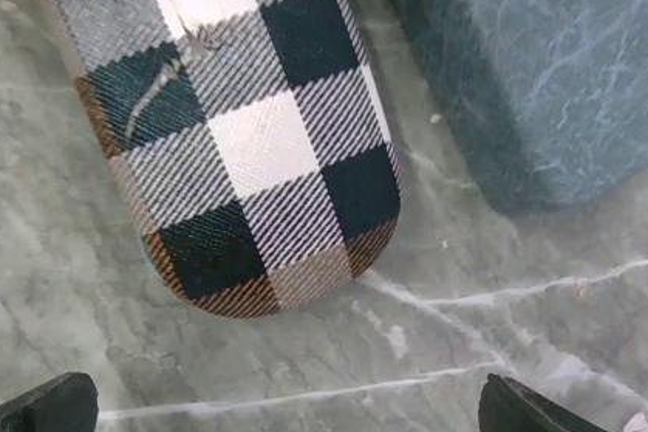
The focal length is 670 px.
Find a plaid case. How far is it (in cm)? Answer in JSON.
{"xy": [206, 33], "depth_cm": 13.2}
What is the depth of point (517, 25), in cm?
15.2
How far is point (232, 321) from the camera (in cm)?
17.6
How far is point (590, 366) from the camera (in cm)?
20.5
